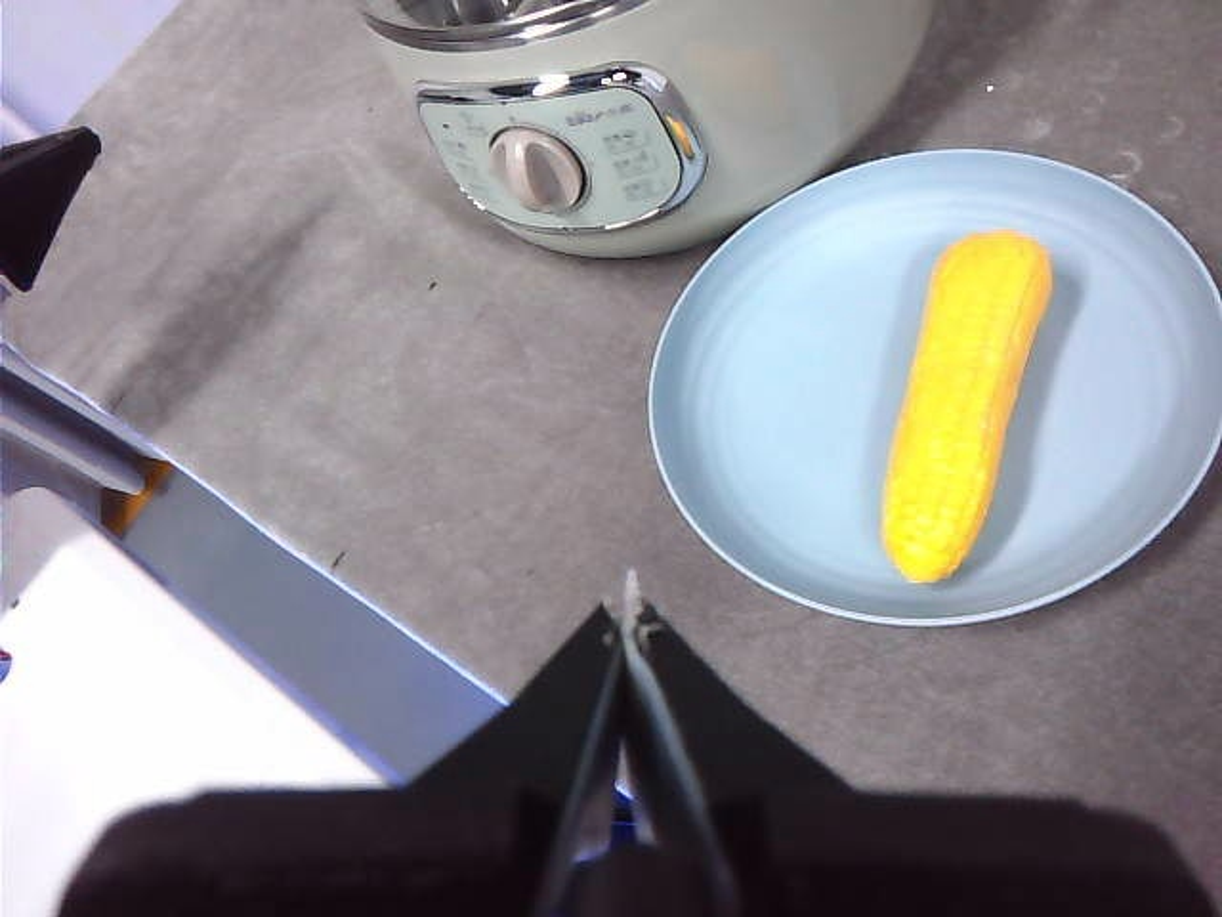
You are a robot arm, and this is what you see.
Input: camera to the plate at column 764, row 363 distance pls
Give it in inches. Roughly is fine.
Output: 14 inches
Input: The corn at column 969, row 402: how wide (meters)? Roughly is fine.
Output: 0.03 meters
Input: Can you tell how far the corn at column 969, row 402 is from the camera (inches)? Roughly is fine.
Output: 11 inches
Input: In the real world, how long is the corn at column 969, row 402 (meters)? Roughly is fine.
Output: 0.13 meters
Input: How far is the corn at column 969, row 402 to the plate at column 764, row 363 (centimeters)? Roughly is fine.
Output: 10 centimeters
